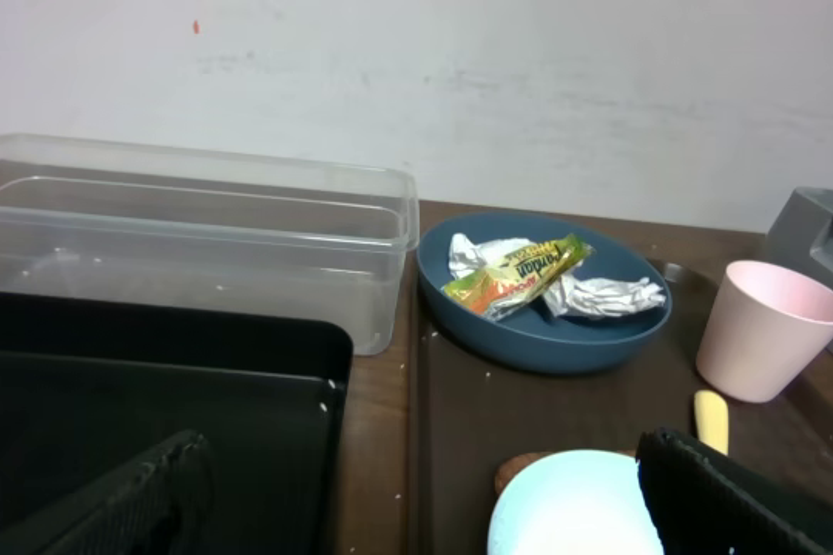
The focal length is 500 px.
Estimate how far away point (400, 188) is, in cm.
40.7
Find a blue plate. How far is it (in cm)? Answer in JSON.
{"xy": [534, 341], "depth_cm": 33.7}
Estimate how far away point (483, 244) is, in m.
0.460
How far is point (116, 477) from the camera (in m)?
0.071
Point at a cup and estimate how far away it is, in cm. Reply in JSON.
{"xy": [781, 315], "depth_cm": 31.5}
